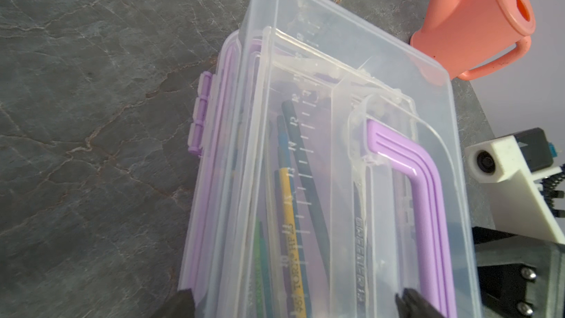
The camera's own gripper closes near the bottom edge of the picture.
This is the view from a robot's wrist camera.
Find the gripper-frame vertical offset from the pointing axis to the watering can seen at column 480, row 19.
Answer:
Up 4.6 inches.
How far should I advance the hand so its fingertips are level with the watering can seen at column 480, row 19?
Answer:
11.1 inches.
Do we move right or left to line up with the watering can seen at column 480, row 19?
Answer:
Right.
